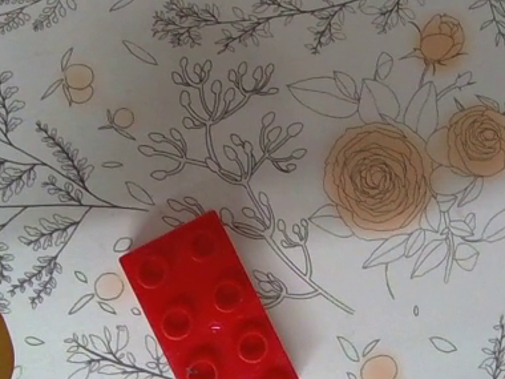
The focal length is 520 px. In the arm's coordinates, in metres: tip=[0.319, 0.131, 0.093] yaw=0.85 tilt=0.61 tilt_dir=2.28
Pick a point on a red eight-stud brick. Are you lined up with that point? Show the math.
Red eight-stud brick: at (214, 331)
Spot straight below the gripper: (248, 293)
Offset right in the image ≈ -0.011 m
Offset up in the image ≈ -0.011 m
Image right, in the arm's axes = (cos(yaw), sin(yaw)) = (cos(0.85), sin(0.85)) = (0.660, 0.751)
Image up, in the arm's axes = (-sin(yaw), cos(yaw)) = (-0.751, 0.660)
Move = offset right × image right + offset up × image up = -0.011 × (0.660, 0.751) + (-0.011) × (-0.751, 0.660) = (0.001, -0.016) m
Target = tip + move = (0.319, 0.131) + (0.001, -0.016) = (0.320, 0.115) m
Length of the move = √(0.001² + (-0.016)²) = 0.016 m
Lined up (within 0.02 m)? 0.016 < 0.02, so yes
